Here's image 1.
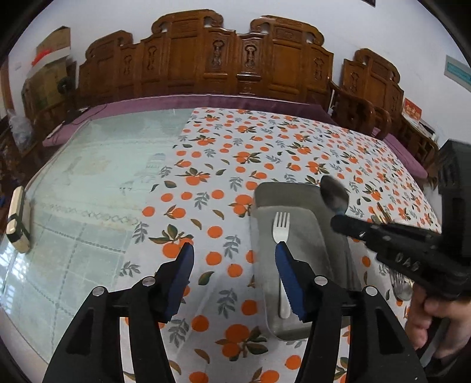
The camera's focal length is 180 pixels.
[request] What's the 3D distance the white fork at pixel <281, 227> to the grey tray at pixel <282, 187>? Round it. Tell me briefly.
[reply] Roughly 6 centimetres in a straight line.
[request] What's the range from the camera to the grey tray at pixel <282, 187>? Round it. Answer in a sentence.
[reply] The grey tray at pixel <282, 187> sits about 27 centimetres away.
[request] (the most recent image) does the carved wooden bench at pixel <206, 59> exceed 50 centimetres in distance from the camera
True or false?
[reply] true
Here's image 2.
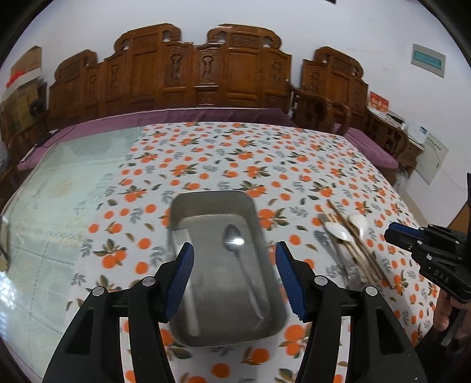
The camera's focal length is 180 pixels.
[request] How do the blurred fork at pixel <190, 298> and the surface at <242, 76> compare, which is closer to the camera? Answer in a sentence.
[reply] It's the blurred fork at pixel <190, 298>.
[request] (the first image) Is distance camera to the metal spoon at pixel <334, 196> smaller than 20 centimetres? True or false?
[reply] true
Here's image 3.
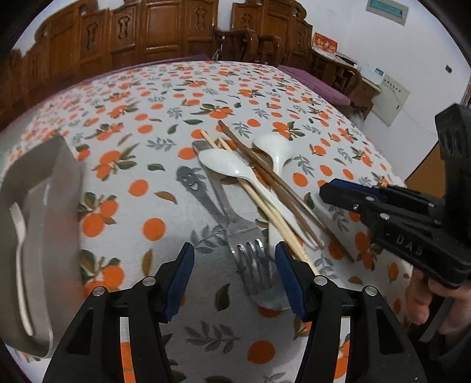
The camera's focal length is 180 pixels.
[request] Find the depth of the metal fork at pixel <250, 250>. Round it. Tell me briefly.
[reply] Roughly 14 centimetres from the viewpoint.
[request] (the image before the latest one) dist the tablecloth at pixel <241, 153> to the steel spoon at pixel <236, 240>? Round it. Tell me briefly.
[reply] Just about 27 centimetres.
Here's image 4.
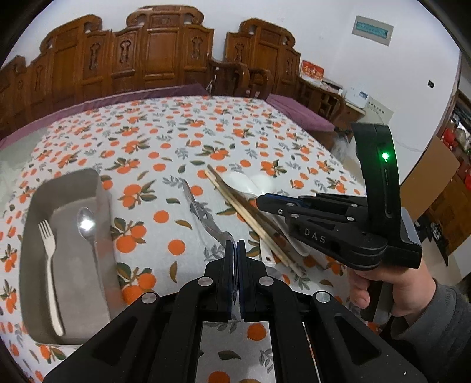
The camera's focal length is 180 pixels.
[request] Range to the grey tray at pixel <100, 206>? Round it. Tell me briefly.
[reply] 17 centimetres, roughly.
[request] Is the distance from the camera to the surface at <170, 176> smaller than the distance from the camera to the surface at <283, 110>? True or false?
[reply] true
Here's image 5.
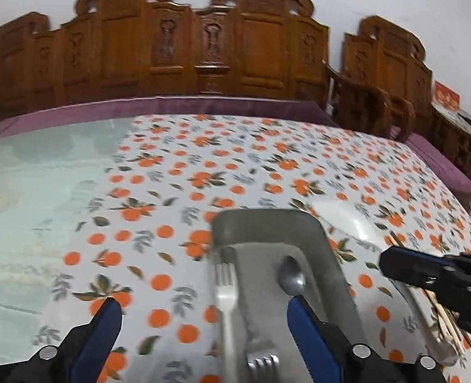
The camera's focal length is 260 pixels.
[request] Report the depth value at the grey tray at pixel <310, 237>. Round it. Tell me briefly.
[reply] Depth: 28 centimetres.
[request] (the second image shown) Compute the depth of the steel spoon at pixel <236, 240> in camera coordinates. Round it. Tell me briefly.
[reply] Depth: 28 centimetres.
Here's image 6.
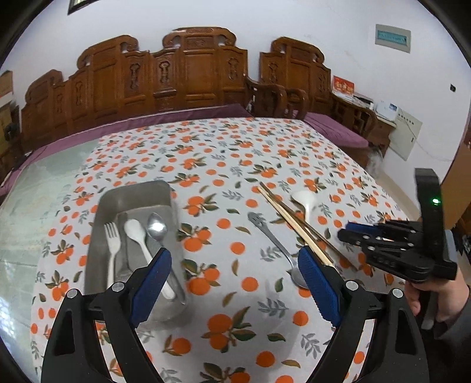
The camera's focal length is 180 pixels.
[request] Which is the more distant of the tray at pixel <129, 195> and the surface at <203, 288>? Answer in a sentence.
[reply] That would be the tray at pixel <129, 195>.
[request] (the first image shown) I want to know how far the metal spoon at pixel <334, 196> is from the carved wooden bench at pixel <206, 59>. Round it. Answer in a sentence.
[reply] It's about 126 centimetres.
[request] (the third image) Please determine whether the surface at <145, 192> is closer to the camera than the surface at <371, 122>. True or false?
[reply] true
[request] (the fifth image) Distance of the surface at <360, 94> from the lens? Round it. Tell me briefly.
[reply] 89 centimetres or so.
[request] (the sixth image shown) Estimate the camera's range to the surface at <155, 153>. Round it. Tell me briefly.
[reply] 43 centimetres.
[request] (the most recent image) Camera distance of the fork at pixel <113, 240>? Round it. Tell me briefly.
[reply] Somewhere near 23 centimetres.
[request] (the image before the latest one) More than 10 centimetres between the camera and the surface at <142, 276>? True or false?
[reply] true
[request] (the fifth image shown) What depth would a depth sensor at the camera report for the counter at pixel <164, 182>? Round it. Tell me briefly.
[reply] Maybe 39 centimetres.
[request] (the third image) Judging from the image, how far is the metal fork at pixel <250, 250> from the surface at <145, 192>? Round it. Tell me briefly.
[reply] About 11 centimetres.
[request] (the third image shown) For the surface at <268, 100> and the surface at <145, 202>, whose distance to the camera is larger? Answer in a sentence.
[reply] The surface at <268, 100> is further.
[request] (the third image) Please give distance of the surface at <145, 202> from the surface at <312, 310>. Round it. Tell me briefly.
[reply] ~15 centimetres
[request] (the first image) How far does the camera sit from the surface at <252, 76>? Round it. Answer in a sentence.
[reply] It's about 100 centimetres away.
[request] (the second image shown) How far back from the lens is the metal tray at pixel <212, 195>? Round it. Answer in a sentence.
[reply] It's about 28 centimetres away.
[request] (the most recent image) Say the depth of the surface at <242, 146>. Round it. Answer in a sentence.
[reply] Its depth is about 48 centimetres.
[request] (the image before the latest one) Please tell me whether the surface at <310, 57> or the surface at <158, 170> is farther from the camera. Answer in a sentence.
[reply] That's the surface at <310, 57>.
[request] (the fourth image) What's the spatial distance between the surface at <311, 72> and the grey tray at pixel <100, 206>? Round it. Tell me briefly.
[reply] Straight line: 186 centimetres.
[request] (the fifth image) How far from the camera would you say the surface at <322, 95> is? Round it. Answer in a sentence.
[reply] It's roughly 125 centimetres from the lens.
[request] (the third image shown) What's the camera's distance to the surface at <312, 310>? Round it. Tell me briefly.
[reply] About 6 centimetres.
